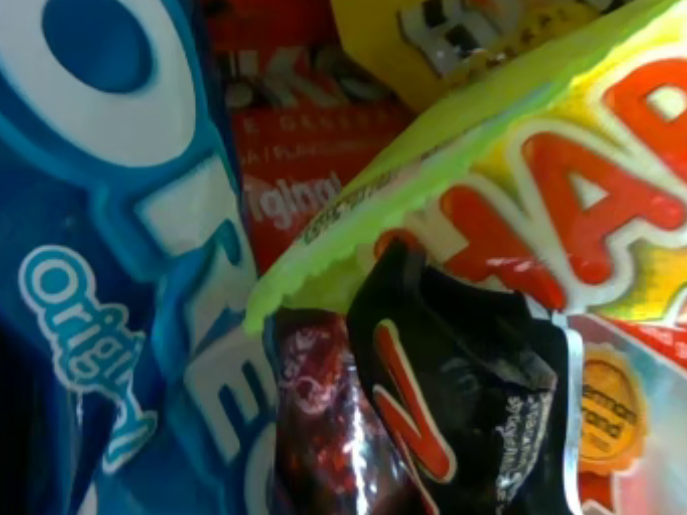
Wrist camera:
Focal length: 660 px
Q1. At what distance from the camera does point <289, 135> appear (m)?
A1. It's roughly 0.147 meters from the lens.

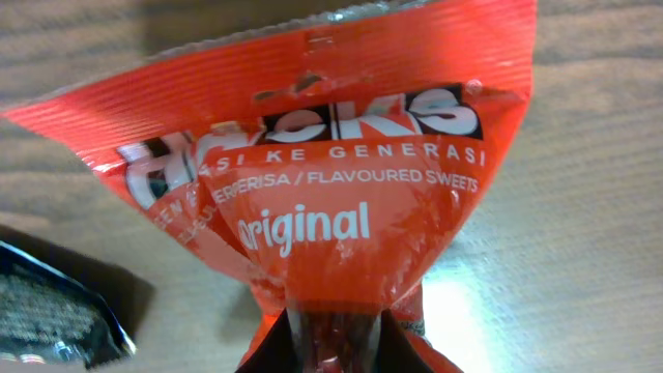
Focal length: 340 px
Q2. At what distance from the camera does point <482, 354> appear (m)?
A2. It's roughly 0.145 meters from the lens.

